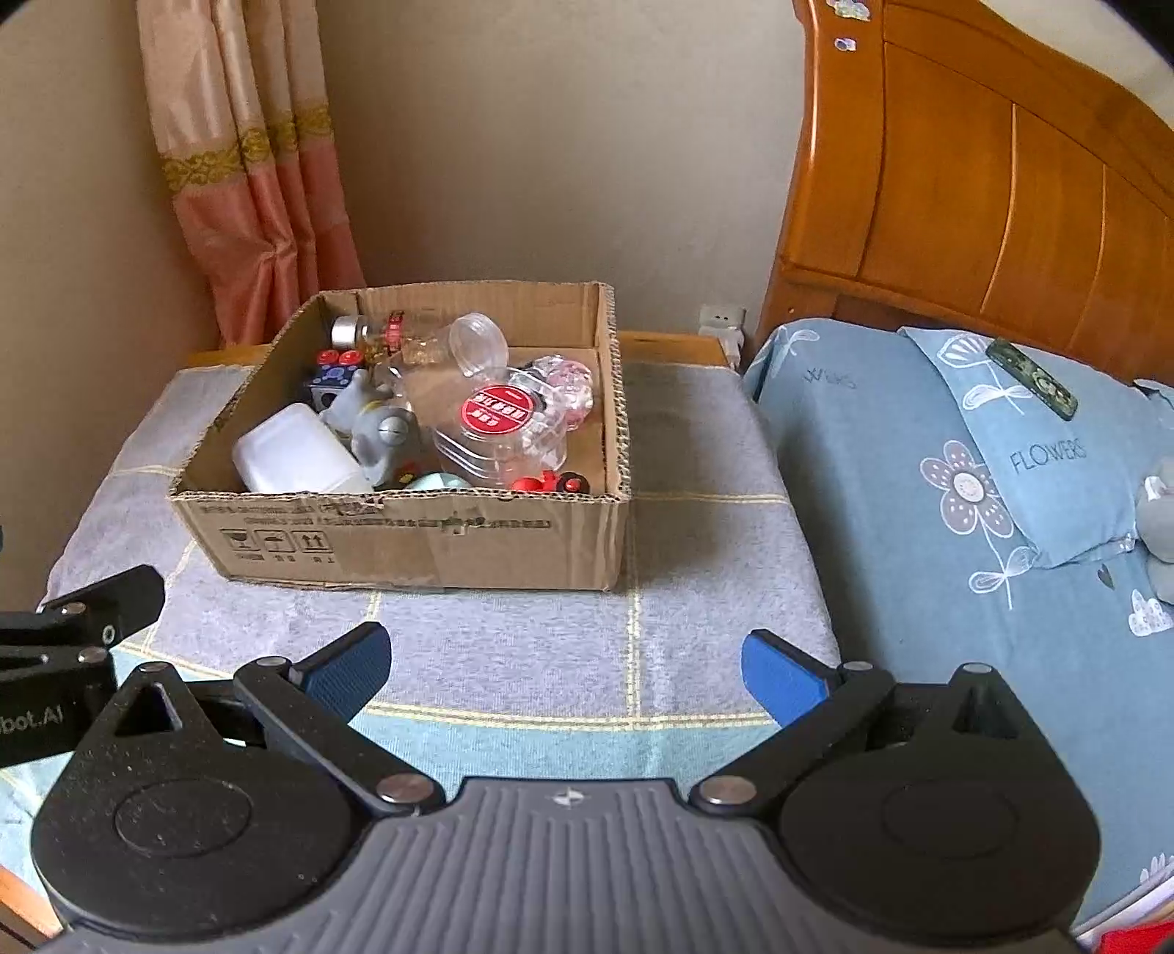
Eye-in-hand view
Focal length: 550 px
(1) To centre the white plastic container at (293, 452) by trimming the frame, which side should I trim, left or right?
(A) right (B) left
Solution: A
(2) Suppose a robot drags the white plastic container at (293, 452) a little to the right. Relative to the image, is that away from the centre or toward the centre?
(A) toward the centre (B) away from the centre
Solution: A
